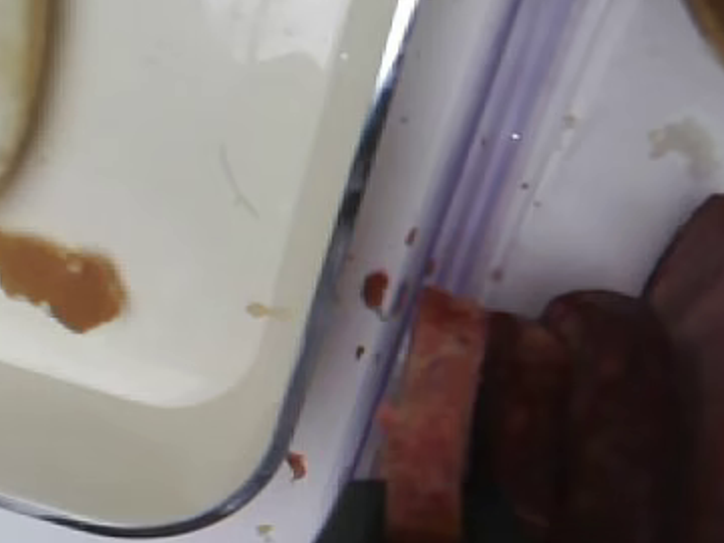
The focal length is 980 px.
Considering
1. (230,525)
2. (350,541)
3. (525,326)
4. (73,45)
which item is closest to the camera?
(350,541)

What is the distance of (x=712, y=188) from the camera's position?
154 mm

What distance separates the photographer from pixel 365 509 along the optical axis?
0.11 meters

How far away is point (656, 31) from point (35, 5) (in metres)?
0.09

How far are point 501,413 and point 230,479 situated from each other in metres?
0.06

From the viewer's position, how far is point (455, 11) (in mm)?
149

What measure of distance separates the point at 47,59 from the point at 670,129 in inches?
3.85

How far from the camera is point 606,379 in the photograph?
12.4 cm

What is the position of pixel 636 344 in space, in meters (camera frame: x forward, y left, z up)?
(0.128, -0.036, -0.010)

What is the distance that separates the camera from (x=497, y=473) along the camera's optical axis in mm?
123

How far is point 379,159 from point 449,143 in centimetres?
1.2

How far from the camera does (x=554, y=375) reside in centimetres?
12.7

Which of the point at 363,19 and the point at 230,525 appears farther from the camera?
the point at 230,525

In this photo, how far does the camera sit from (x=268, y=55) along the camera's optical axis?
6.06 inches

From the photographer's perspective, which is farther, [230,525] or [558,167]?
[230,525]

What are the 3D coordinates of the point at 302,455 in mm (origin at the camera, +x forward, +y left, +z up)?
(187, 11, -35)

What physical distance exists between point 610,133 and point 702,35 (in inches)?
2.33

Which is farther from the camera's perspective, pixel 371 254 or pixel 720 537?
pixel 371 254

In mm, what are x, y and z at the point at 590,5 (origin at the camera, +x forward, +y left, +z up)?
(146, -34, 40)

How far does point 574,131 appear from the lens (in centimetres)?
15.4

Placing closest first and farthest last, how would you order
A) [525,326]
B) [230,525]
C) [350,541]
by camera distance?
[350,541]
[525,326]
[230,525]

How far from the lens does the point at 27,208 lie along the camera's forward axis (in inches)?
6.69

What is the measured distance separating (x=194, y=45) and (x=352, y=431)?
0.07m
